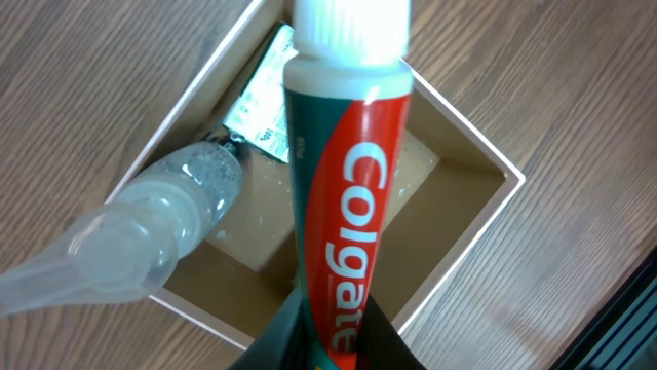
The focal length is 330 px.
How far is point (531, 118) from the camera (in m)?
0.313
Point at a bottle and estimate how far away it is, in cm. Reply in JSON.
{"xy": [108, 262], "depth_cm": 11.3}
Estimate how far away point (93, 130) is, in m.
0.253
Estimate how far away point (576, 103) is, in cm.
31.8
